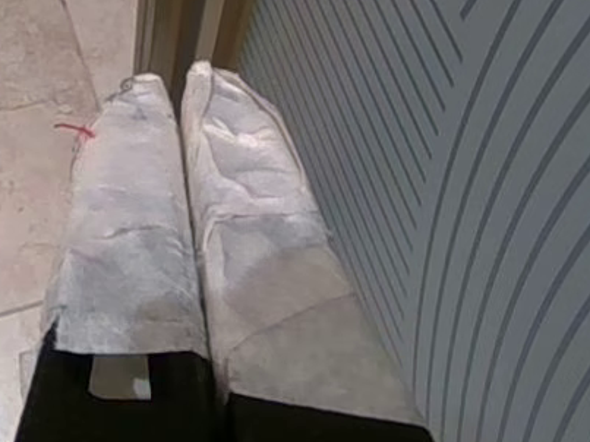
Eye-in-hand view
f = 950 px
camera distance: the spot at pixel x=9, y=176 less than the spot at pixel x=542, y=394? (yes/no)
no
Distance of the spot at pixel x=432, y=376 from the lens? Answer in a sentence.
It's 392 millimetres away.
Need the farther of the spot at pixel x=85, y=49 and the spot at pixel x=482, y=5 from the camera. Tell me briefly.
Farther: the spot at pixel x=85, y=49
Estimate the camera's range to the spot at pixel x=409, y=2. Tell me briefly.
319 millimetres or so.
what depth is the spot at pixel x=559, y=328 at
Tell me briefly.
About 296 millimetres from the camera.
